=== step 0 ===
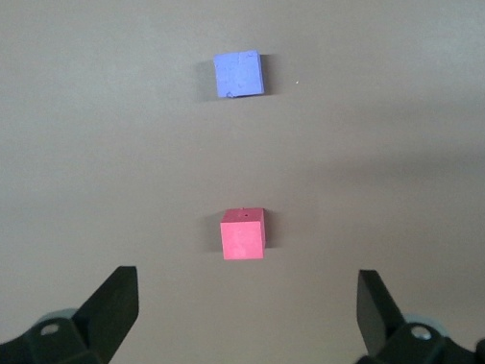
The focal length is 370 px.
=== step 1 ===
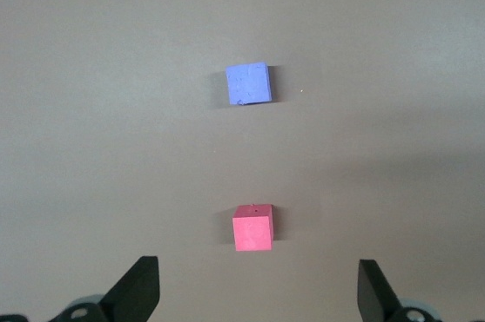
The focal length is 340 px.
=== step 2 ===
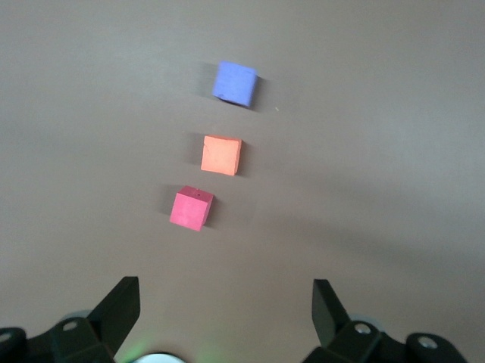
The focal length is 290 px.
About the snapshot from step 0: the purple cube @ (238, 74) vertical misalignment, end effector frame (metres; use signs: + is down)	-0.135
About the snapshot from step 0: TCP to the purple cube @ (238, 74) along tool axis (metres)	0.362
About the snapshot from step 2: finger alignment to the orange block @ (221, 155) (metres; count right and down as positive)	[-0.031, -0.082]
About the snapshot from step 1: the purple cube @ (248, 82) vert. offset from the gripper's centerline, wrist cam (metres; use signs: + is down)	-0.135
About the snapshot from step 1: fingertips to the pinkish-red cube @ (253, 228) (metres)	0.394
